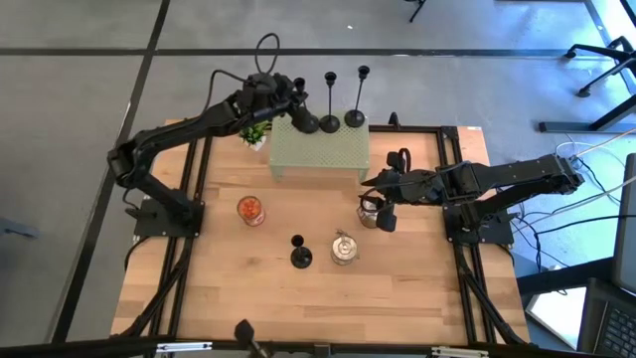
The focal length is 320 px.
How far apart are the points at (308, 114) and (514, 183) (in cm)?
48.9
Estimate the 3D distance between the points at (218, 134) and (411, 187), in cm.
45.3
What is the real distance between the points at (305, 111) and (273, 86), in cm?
10.1
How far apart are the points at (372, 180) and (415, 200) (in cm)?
13.0
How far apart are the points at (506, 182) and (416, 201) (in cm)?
18.0
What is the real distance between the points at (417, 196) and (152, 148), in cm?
55.6
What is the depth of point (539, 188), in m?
0.74
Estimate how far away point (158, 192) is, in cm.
81.4
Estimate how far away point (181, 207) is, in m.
0.91
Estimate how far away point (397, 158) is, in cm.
75.5
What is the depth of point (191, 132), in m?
0.70
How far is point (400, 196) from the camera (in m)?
0.70
